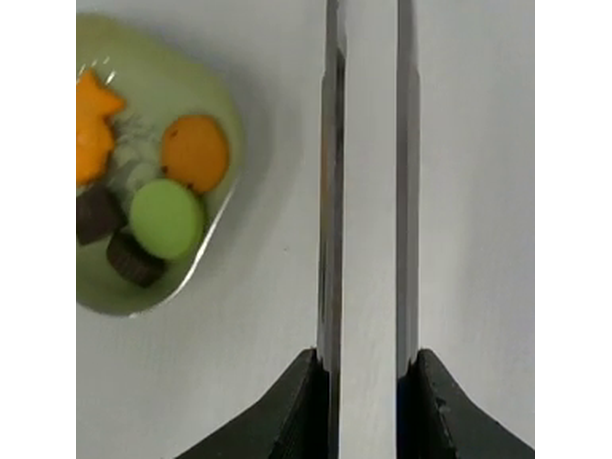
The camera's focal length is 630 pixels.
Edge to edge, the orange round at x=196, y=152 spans 3.8 cm.
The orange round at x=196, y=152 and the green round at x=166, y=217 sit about 3.9 cm from each other.
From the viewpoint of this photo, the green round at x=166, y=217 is 34.1 cm away.
